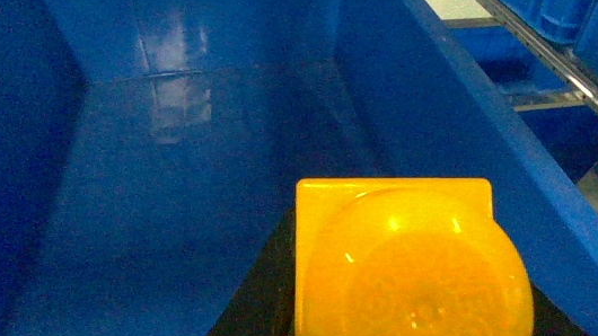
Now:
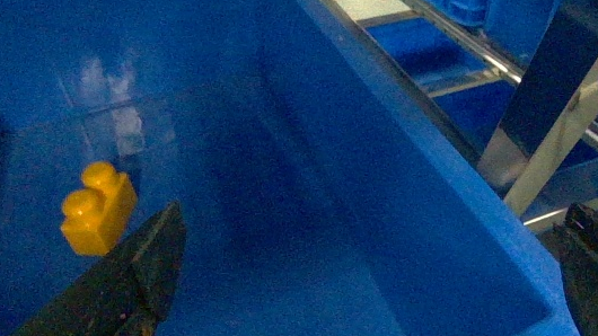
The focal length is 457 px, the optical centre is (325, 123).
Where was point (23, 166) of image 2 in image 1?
[94, 119]
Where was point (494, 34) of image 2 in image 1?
[585, 55]
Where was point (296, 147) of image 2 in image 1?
[363, 143]
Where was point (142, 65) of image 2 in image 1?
[220, 36]
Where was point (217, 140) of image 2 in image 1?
[284, 123]
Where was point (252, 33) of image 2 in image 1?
[333, 19]
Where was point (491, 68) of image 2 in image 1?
[574, 90]
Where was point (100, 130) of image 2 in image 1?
[171, 94]
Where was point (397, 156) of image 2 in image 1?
[496, 177]
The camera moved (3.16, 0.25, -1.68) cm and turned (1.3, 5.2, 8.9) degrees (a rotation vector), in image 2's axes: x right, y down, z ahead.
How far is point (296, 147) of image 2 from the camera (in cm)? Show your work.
In image 1: (363, 143)
Lens distortion: small
With the camera's turn undone = (363, 143) rotated by (-1.3, -5.2, -8.9) degrees = (325, 150)
Parallax in x = 325 - 296 = 29 px
Pixels from centre = 325 - 325 = 0 px
Depth = (focal length · move right - pixels from centre · move ahead) / parallax = (457 · 3.16 - 0 · (-1.68)) / 29 = (1444.12 - 0) / 29 = 1444.12 / 29 = 49.8 cm
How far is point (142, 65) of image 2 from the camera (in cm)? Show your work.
In image 1: (220, 36)
Lens distortion: small
With the camera's turn undone = (220, 36) rotated by (-1.3, -5.2, -8.9) degrees = (164, 65)
Parallax in x = 164 - 142 = 22 px
Pixels from centre = 164 - 325 = -161 px
Depth = (focal length · move right - pixels from centre · move ahead) / parallax = (457 · 3.16 - (-161) · (-1.68)) / 22 = (1444.12 - 270.48) / 22 = 1173.64 / 22 = 53.3 cm
